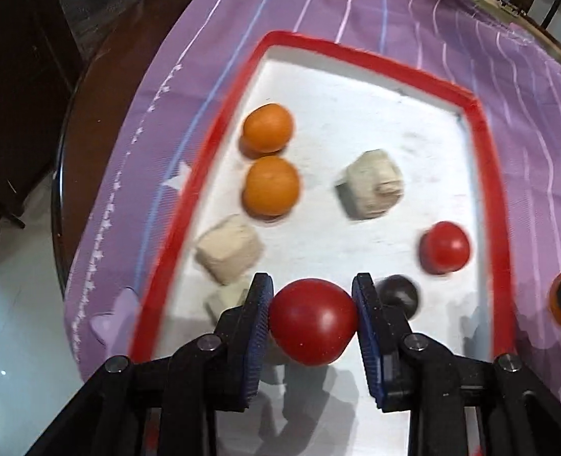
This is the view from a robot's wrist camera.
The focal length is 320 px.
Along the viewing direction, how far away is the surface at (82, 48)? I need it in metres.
0.428 metres
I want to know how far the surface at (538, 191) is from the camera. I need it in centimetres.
22.9 centimetres
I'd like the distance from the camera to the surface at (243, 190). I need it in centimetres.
19.9 centimetres
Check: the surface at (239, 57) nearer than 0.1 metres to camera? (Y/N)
N
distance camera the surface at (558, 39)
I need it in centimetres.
89.3 centimetres
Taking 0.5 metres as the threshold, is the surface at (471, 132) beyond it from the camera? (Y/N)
N
